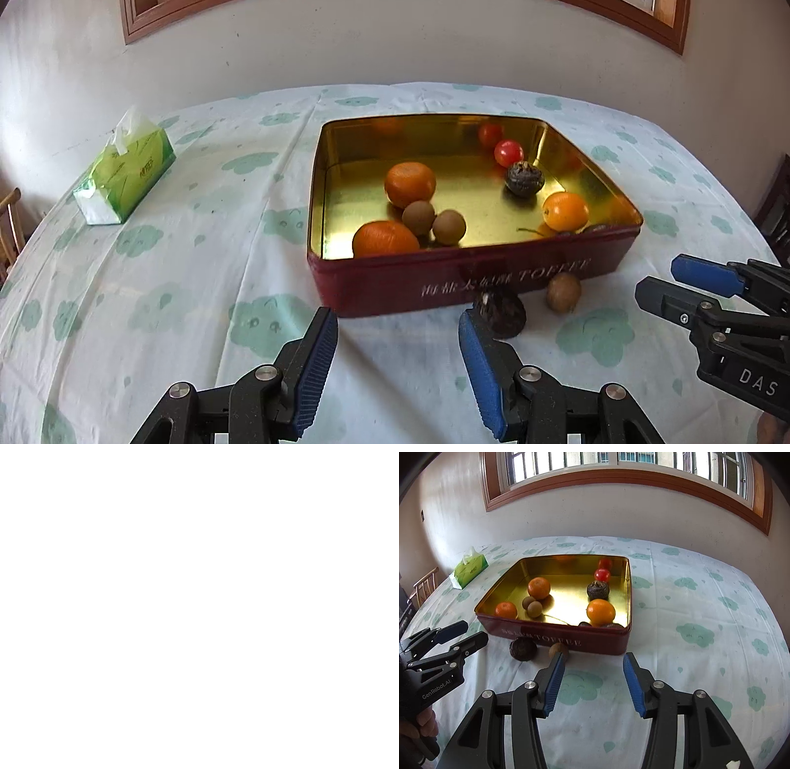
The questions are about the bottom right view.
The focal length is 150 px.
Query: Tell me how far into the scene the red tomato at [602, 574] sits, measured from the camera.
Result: 10.6 inches
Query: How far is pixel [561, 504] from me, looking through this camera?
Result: 20.6 inches
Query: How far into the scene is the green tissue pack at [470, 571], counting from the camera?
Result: 13.4 inches
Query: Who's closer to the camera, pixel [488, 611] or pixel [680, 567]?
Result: pixel [488, 611]
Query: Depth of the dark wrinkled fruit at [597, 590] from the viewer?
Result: 9.4 inches
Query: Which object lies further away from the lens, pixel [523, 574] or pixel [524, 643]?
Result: pixel [523, 574]
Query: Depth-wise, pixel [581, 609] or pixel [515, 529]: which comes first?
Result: pixel [581, 609]
